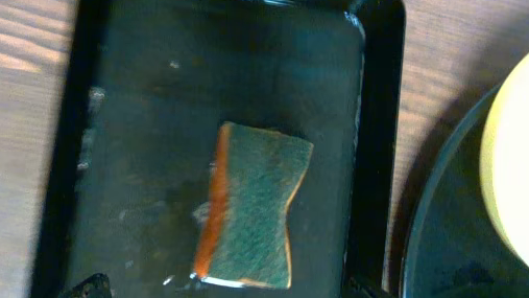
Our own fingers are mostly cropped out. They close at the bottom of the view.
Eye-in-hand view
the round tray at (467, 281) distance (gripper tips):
8.6 inches
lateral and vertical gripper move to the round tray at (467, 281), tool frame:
6.5 inches right, 3.8 inches down
